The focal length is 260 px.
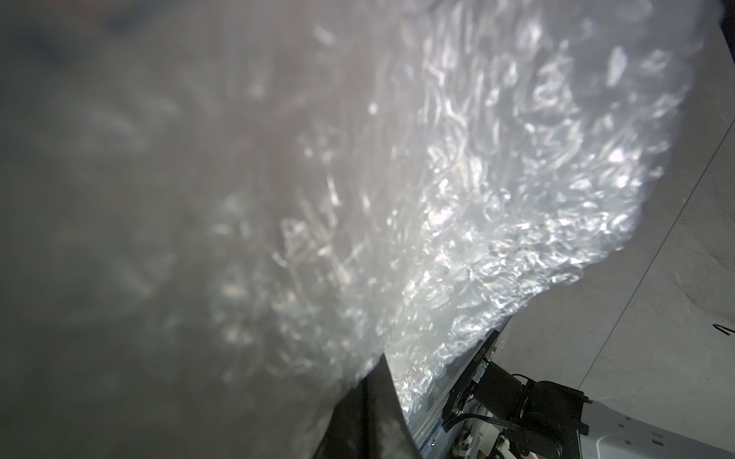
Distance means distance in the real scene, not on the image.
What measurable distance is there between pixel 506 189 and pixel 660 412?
2.532ft

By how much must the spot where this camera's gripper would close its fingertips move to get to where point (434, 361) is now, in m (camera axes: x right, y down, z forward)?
(0.031, 0.009, 0.022)

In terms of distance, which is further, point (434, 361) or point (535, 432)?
point (535, 432)

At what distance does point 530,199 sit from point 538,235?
1.7cm

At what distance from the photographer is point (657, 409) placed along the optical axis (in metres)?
0.502

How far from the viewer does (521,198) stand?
0.076 metres

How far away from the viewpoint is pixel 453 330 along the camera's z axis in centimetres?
10.9

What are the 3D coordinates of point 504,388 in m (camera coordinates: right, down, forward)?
(0.207, 0.231, 0.384)

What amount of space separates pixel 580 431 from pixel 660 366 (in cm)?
37.1

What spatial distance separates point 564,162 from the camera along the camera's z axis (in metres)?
0.070

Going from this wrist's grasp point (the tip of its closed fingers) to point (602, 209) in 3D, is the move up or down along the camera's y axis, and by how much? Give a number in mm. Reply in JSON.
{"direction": "up", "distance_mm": 54}

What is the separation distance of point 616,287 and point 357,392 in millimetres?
704

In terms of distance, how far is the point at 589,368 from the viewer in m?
0.563

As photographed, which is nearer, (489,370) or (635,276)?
(489,370)

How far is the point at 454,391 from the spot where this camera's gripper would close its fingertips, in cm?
32.8

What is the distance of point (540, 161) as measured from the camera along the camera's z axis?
6.9 centimetres

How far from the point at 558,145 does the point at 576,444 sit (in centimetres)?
42.2

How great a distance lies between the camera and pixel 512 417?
361 millimetres

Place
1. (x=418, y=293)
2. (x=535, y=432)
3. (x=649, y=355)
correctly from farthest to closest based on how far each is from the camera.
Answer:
1. (x=649, y=355)
2. (x=535, y=432)
3. (x=418, y=293)

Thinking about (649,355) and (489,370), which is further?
(649,355)

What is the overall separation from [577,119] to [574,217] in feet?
0.106

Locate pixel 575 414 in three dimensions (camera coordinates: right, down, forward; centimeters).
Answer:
(26.4, 22.7, 32.3)

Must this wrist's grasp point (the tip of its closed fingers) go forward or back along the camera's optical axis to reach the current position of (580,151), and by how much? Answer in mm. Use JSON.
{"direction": "back", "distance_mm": 26}

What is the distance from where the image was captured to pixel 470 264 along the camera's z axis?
0.292 feet

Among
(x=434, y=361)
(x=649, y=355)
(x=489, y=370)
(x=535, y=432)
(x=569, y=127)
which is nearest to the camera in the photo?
(x=569, y=127)

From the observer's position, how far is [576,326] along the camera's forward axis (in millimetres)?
573

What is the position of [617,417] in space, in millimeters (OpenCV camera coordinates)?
(303, 220, 309)
